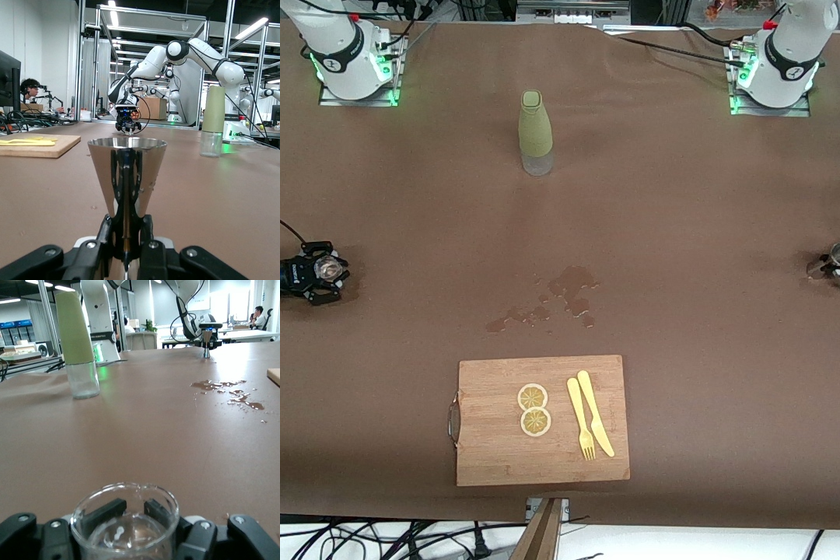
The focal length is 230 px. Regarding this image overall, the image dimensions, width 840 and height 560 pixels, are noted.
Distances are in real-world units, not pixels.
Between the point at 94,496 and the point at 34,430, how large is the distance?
0.298 metres

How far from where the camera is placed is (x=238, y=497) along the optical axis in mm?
194

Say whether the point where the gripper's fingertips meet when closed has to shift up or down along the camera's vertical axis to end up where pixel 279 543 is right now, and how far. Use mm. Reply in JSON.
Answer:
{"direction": "down", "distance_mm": 25}

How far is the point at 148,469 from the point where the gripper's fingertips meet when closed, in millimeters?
88

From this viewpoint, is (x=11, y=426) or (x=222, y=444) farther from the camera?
(x=11, y=426)

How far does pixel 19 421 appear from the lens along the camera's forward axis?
1.476 ft

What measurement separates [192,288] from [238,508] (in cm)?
105.6

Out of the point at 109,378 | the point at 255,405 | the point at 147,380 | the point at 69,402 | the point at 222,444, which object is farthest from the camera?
the point at 109,378

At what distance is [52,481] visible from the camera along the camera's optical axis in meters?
0.251

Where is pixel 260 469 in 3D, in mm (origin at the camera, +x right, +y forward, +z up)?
(124, 226, -52)

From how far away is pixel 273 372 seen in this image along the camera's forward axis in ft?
1.807

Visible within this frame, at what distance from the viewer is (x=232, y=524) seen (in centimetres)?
10.2

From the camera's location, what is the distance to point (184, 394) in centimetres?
51.0

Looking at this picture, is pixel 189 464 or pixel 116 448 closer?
pixel 189 464

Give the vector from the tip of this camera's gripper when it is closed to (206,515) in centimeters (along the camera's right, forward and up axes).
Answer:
(5.6, 1.7, -1.8)

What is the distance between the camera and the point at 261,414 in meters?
0.358

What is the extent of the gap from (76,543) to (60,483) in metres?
0.166

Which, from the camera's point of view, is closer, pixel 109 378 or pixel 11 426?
pixel 11 426

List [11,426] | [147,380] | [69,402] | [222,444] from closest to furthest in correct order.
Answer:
[222,444]
[11,426]
[69,402]
[147,380]

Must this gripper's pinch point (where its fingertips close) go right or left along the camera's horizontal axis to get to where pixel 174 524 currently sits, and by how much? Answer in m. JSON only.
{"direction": "right", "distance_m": 0.018}

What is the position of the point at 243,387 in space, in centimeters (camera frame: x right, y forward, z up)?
(24.2, 51.3, 7.6)

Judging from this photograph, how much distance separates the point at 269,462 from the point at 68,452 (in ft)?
0.810

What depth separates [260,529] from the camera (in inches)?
3.84

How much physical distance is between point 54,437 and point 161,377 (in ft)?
1.393

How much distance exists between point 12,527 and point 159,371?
75.5 centimetres

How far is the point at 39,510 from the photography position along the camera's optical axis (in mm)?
211

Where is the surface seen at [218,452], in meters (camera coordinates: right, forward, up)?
(0.095, 0.266, -0.039)
